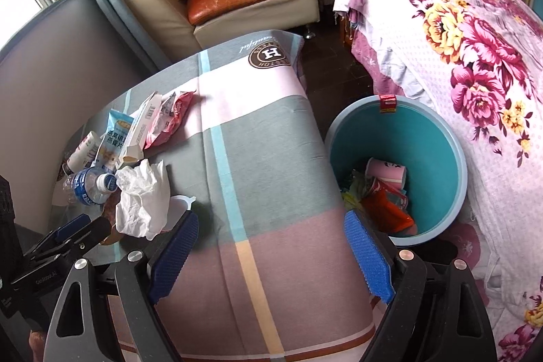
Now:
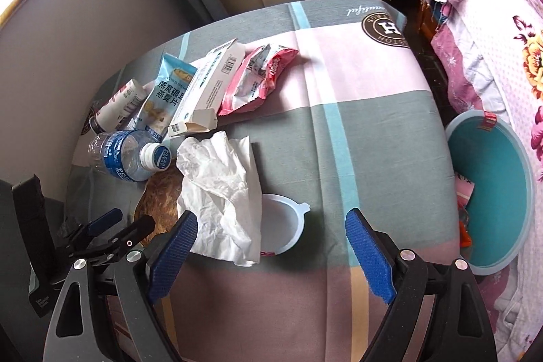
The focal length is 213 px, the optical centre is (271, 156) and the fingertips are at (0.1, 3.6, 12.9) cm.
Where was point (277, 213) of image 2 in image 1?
[178, 207]
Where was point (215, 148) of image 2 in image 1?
[141, 170]
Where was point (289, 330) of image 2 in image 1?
[202, 304]
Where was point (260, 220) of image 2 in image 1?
[166, 212]
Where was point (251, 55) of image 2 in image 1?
[163, 103]
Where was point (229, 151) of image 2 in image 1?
[148, 171]
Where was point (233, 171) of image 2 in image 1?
[150, 182]
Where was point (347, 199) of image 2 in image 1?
[226, 191]
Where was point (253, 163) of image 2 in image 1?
[166, 177]
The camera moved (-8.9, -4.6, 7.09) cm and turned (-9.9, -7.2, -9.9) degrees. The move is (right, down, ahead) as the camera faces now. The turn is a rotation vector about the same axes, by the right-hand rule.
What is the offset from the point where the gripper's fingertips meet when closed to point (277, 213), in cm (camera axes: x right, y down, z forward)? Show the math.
Same point in image 1: (178, 207)
Lens distortion: too large to triangulate
Depth ≈ 17.5 cm
Right of the camera = (x - centre x) · depth / focal length = (277 - 271) · 17.5 / 213 = 0.5 cm
Down from the camera = (y - centre y) · depth / focal length = (213 - 156) · 17.5 / 213 = 4.7 cm
Offset = (right, down, depth) - fingertips = (0.5, 4.7, 17.5) - (0.1, 3.6, 12.9) = (0.4, 1.1, 4.6) cm
Is that point where the fingertips would close? no
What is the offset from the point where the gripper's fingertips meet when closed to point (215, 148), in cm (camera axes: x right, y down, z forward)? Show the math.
Same point in image 1: (141, 170)
Lens distortion: too large to triangulate
Depth ≈ 19.6 cm
Right of the camera ≈ -5.3 cm
Down from the camera ≈ -0.8 cm
Offset = (right, down, depth) - fingertips = (-5.3, -0.8, 19.6) - (0.1, 3.6, 12.9) = (-5.4, -4.4, 6.7) cm
Is that point where the fingertips would close? no
